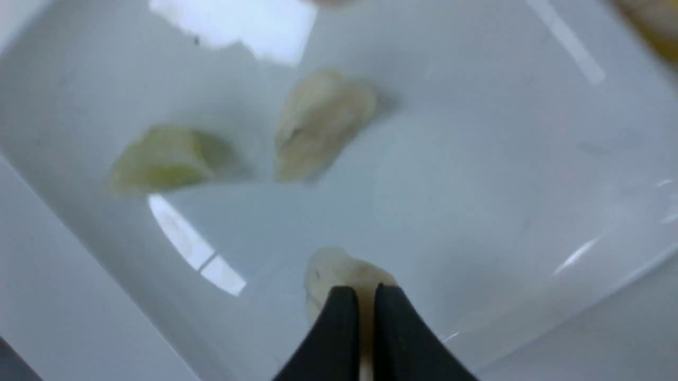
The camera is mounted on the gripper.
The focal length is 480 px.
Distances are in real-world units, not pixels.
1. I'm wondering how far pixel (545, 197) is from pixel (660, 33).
approx. 78 mm
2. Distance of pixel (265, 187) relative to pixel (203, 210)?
approx. 35 mm
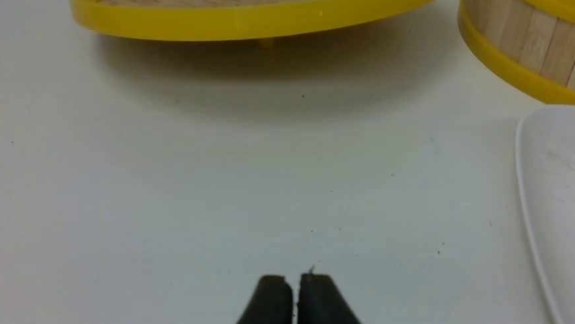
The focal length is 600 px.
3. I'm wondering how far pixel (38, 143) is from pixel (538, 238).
approx. 280 mm
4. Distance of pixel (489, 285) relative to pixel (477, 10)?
approx. 224 mm
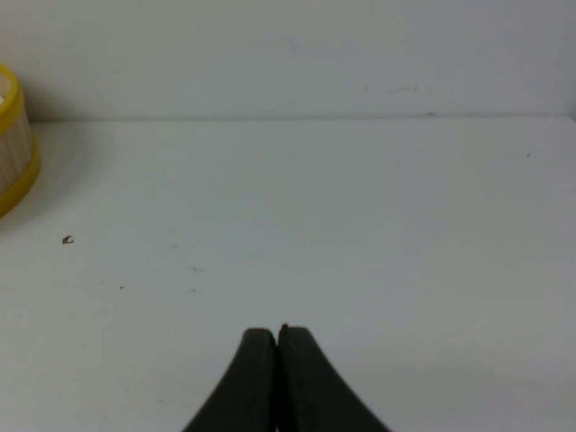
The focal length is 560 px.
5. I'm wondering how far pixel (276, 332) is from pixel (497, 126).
approx. 346 mm
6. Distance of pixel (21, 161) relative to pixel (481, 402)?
approx. 373 mm
